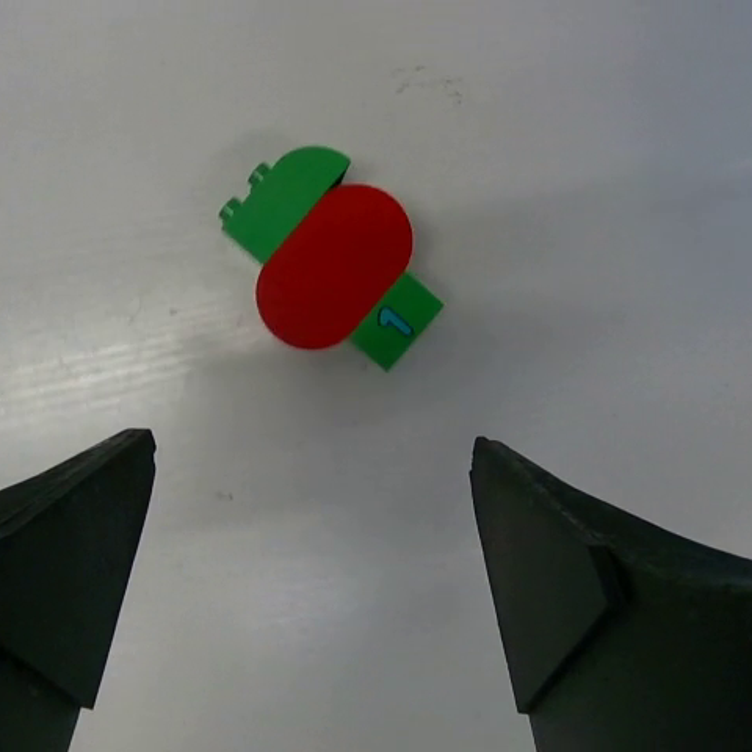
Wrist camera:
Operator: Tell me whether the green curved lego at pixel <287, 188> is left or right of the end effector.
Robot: left
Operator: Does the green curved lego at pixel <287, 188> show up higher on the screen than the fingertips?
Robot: yes
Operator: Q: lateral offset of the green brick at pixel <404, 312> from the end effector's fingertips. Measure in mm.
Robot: right 31 mm
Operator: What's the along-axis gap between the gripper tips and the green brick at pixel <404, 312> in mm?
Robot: 75 mm
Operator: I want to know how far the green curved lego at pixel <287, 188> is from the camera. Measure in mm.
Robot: 210 mm
